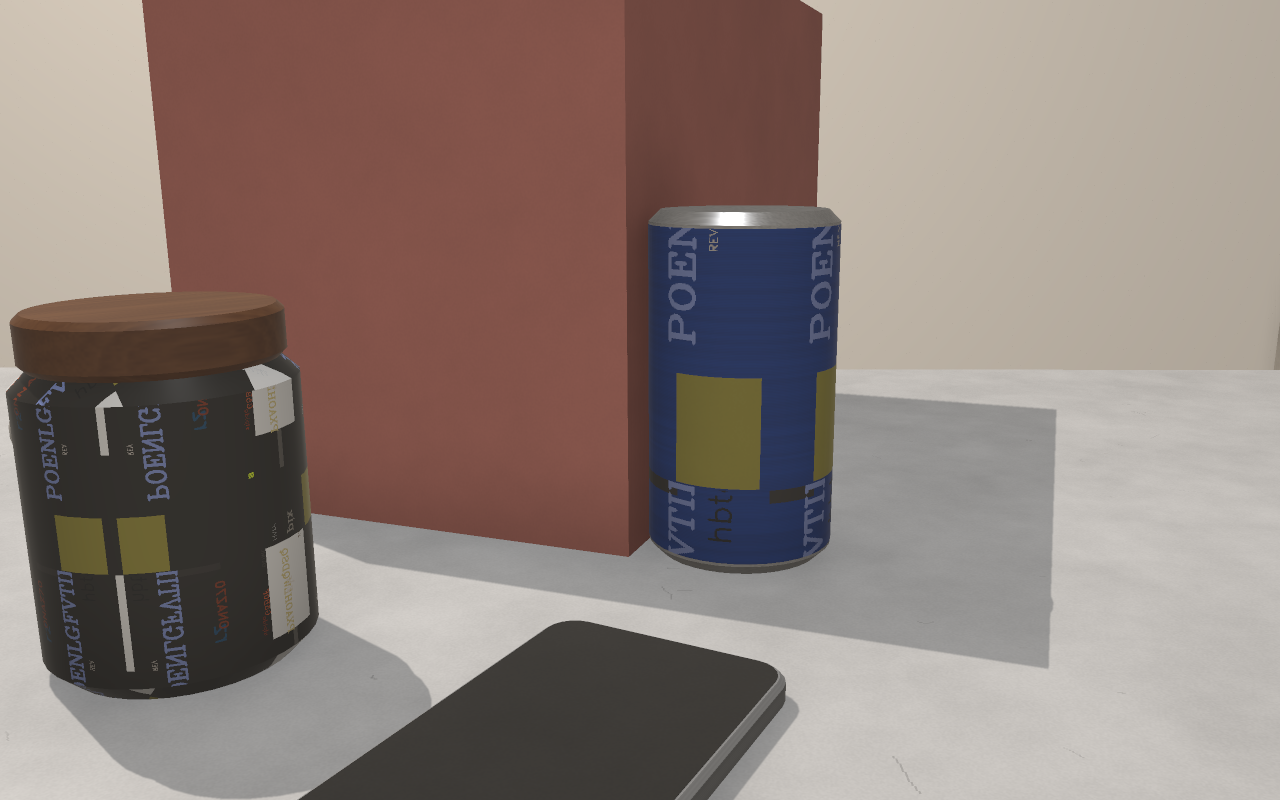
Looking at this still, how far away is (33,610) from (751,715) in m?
0.234

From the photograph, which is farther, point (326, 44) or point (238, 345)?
point (326, 44)

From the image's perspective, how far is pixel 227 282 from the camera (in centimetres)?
41.9

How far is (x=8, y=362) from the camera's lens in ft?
12.111

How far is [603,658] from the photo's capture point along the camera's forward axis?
0.283 meters

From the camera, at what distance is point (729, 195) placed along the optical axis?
46.0cm

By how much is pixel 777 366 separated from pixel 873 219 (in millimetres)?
3571

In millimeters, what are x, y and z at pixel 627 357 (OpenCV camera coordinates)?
(-4, -15, 362)

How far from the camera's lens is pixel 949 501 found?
0.438 m

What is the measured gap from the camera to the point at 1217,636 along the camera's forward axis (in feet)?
1.025

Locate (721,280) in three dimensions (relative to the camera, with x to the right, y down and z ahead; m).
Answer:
(0.026, -0.038, 0.337)

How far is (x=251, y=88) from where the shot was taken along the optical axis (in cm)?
39.6

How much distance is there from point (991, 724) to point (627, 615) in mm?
113

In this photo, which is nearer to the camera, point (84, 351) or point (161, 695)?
point (84, 351)

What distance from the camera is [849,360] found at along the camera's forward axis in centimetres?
387.5

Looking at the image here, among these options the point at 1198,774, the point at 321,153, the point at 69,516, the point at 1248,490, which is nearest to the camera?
the point at 1198,774

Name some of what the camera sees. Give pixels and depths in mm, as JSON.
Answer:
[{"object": "can", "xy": [742, 384], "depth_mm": 343}]

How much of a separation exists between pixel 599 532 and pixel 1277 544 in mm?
248
